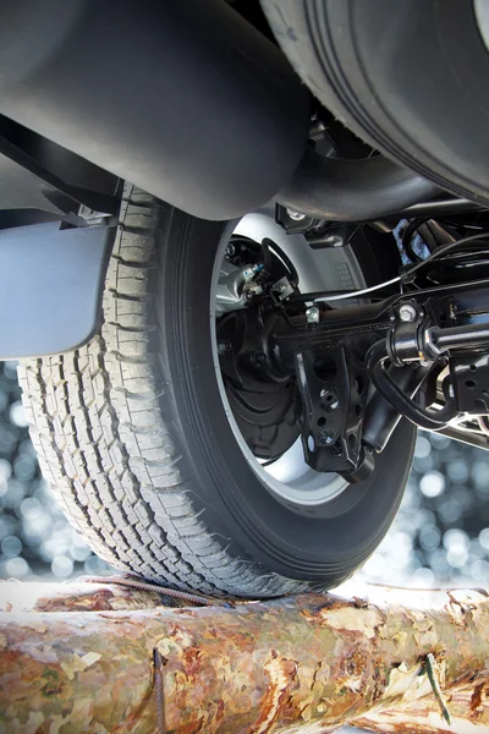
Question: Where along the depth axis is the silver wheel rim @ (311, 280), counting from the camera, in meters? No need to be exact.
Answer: I'd say 1.99 m.

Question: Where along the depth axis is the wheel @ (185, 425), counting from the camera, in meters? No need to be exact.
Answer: I'd say 1.54 m.

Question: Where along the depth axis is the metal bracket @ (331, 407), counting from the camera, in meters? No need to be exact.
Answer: I'd say 1.79 m.

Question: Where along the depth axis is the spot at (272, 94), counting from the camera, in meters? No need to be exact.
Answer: I'd say 1.24 m.

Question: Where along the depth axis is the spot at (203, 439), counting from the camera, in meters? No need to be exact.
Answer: I'd say 1.56 m.

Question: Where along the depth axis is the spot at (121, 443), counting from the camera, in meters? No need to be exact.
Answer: I'd say 1.55 m.

